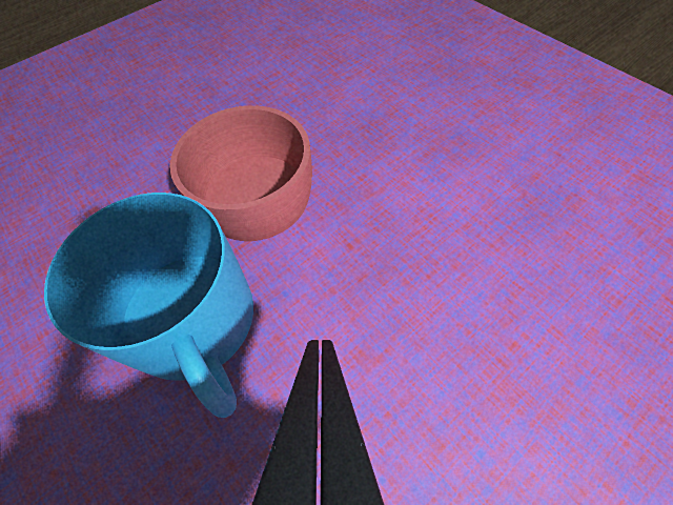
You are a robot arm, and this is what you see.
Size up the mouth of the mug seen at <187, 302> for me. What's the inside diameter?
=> Approx. 8.3 centimetres.
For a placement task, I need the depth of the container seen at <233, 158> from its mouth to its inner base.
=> Approx. 4.2 centimetres.
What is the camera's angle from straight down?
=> Approx. 30°.
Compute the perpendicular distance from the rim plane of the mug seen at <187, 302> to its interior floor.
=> Approx. 6.5 centimetres.
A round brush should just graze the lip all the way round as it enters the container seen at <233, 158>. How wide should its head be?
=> Approx. 8.4 centimetres.
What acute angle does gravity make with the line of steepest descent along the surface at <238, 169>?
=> Approx. 90°.
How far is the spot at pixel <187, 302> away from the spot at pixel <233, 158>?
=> Approx. 12.3 centimetres.
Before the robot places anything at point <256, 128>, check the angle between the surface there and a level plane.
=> Approx. 86°.
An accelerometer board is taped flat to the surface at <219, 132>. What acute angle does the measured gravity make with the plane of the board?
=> Approx. 2°.
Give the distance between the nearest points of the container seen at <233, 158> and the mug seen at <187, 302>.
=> Approx. 1.2 centimetres.
